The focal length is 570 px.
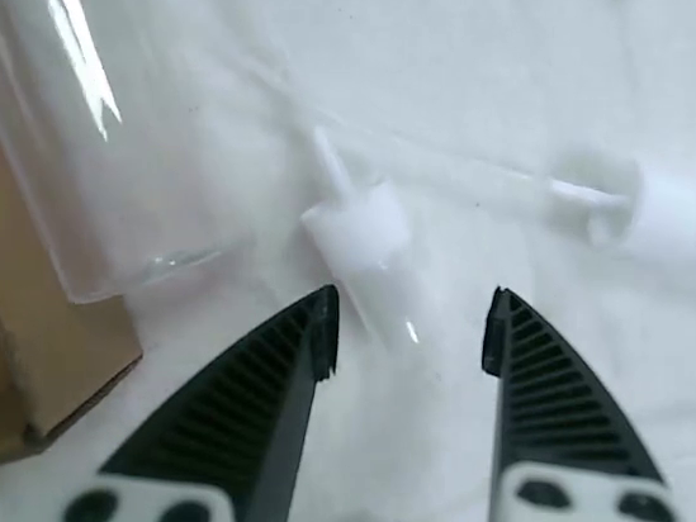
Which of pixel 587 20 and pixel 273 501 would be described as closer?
pixel 273 501

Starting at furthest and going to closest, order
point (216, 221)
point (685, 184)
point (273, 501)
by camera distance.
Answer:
1. point (216, 221)
2. point (685, 184)
3. point (273, 501)

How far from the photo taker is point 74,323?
134mm

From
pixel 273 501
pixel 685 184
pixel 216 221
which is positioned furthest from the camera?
pixel 216 221

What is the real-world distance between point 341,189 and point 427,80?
0.128 ft

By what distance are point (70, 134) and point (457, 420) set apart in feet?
0.43

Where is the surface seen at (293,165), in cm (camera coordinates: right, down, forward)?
(-1.5, -2.6, 15.5)

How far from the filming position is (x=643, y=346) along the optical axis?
0.15 m

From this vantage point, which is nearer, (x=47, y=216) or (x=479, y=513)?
(x=47, y=216)

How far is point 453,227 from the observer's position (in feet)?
0.50

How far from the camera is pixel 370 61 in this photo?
0.15 m

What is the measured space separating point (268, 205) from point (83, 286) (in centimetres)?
4.9

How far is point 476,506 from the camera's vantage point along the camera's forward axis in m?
0.17

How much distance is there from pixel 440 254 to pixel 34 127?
109mm

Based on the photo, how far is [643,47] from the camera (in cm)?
14.2

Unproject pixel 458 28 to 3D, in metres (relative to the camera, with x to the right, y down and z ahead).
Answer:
(0.028, -0.060, 0.145)

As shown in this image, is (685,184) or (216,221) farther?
(216,221)

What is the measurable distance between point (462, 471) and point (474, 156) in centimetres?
9.0

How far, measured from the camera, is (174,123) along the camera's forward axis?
0.15 meters

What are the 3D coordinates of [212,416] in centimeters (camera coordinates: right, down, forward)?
(-2.2, 2.6, 9.7)

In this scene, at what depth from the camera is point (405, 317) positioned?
14.8 centimetres

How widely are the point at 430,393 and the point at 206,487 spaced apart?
92 millimetres

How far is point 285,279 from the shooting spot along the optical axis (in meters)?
0.16
